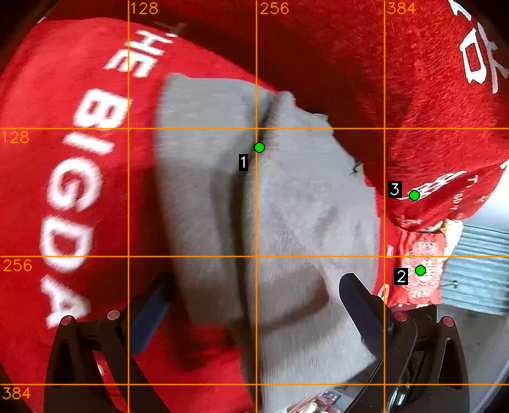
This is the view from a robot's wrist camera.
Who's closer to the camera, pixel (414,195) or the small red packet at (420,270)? pixel (414,195)
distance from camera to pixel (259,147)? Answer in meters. around 0.140 m
